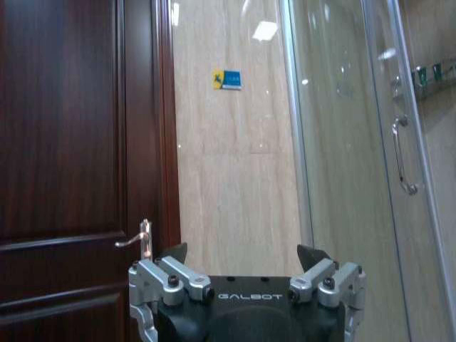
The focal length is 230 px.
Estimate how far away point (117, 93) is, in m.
0.89
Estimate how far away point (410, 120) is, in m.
0.58
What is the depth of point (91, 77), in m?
0.88
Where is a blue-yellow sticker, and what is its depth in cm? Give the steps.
Position in the image: (224, 78)
Endpoints: (212, 78), (240, 80)
Size in pixels = sqrt((240 - 212)**2 + (80 - 78)**2) = 28 px
True size ~ 11.5 cm
Distance = focal length * true size / size in pixels = 230 * 11.5 / 28 = 94.5 cm
